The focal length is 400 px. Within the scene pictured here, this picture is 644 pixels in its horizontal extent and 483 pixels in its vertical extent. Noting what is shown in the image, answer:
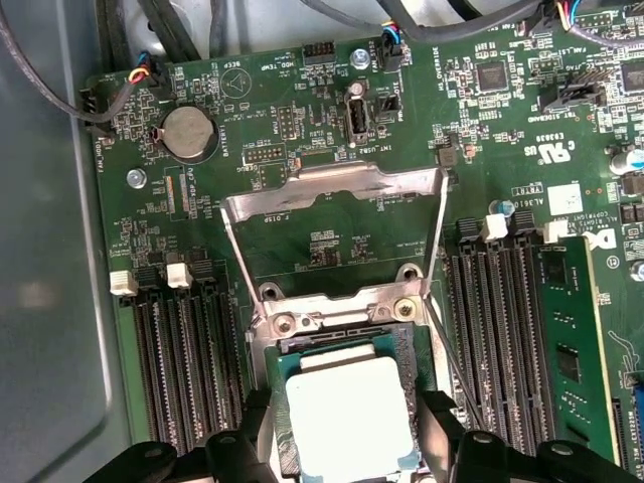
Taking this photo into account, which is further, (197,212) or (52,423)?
(197,212)

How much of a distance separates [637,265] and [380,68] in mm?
130

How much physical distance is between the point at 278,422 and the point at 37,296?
0.308 feet

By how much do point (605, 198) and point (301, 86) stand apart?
130 millimetres

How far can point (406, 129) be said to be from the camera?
0.159 m

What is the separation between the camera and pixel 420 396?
0.134m

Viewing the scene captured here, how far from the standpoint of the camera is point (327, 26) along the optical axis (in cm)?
17.3

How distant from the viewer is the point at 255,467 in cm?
8.9

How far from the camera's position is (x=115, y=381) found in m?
0.153

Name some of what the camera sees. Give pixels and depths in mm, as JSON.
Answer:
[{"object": "socket", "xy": [264, 333], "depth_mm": 154}, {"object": "cpu", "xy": [349, 413], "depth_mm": 148}]

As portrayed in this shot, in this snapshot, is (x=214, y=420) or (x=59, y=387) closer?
(x=59, y=387)

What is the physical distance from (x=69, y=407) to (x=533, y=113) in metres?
0.201

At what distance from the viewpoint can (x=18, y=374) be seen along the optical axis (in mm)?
110

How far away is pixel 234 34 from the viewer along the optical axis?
0.174 m

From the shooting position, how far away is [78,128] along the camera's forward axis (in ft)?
0.500

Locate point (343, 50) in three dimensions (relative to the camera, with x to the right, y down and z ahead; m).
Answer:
(0.009, -0.079, 0.159)

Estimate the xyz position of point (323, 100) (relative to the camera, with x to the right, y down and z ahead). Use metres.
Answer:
(0.001, -0.058, 0.159)
